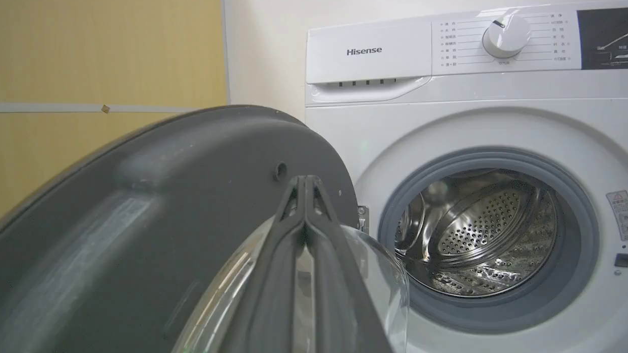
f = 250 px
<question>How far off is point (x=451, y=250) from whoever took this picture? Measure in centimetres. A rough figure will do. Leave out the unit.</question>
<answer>79</answer>
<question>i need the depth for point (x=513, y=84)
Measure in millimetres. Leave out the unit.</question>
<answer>337</answer>
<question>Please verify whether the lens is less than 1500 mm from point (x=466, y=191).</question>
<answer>Yep</answer>
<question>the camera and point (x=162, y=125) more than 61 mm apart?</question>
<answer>Yep</answer>
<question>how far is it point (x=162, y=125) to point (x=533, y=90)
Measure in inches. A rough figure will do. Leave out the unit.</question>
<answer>18</answer>
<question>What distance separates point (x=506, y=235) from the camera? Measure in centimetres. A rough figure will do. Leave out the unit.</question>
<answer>71</answer>
